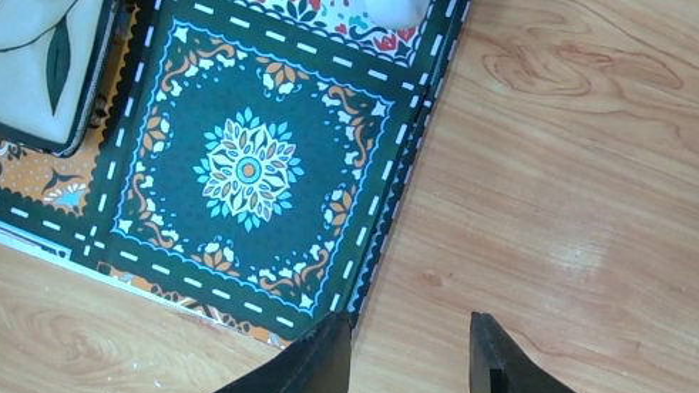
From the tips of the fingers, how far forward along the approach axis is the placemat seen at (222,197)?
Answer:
approx. 11.3 cm
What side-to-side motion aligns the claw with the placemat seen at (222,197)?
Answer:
left by 8.9 cm
